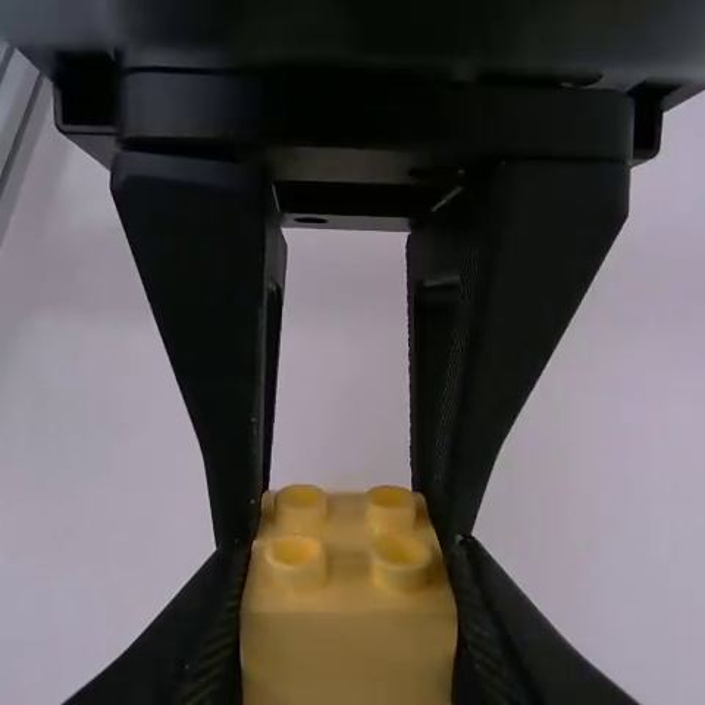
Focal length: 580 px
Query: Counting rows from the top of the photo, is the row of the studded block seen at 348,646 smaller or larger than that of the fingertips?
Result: Larger
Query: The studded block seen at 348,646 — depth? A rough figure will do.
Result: Approximately 81mm
